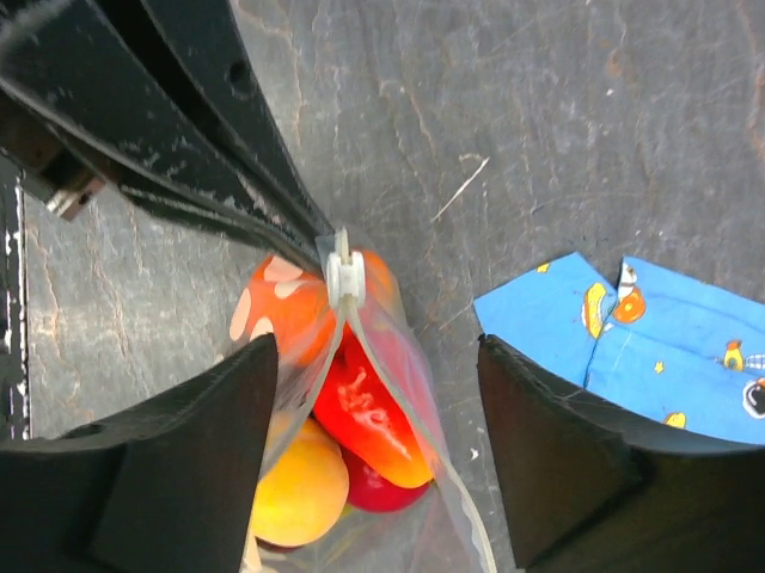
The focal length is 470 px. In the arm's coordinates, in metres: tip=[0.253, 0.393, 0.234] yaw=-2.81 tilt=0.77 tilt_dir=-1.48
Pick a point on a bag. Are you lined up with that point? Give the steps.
Bag: pixel (352, 305)
Going straight down, the gripper lands at: (314, 270)
Gap right in the picture ≈ -0.007 m, after correcting for the viewing angle (in raw pixels, the point is right of the landing spot)
Gap up in the picture ≈ 0.010 m, after correcting for the viewing angle (in raw pixels, the point is below the landing spot)
Picture right, in the arm's axes = (cos(yaw), sin(yaw)) = (cos(-2.81), sin(-2.81)) = (-0.946, -0.326)
Picture up, in the arm's axes = (-sin(yaw), cos(yaw)) = (0.326, -0.946)
Move = gap right · picture right + gap up · picture up = -0.007 · (-0.946, -0.326) + 0.010 · (0.326, -0.946) = (0.010, -0.007) m
New position = tip + move = (0.253, 0.393) + (0.010, -0.007) = (0.263, 0.386) m
Distance to move = √(0.010² + (-0.007)²) = 0.012 m
Lined up (within 0.02 m)? 0.012 < 0.02, so yes
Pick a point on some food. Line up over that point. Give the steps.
Food: pixel (301, 496)
Going straight down, the gripper lands at: (314, 270)
Gap right in the picture ≈ -0.023 m
Gap up in the picture ≈ -0.091 m
Picture right, in the arm's axes = (cos(yaw), sin(yaw)) = (cos(-2.81), sin(-2.81)) = (-0.946, -0.326)
Picture up, in the arm's axes = (-sin(yaw), cos(yaw)) = (0.326, -0.946)
Move = gap right · picture right + gap up · picture up = -0.023 · (-0.946, -0.326) + (-0.091) · (0.326, -0.946) = (-0.008, 0.094) m
New position = tip + move = (0.253, 0.393) + (-0.008, 0.094) = (0.245, 0.487) m
Distance to move = √((-0.008)² + 0.094²) = 0.094 m
Lined up before moving (within 0.02 m)? 0.094 ≥ 0.02, so no
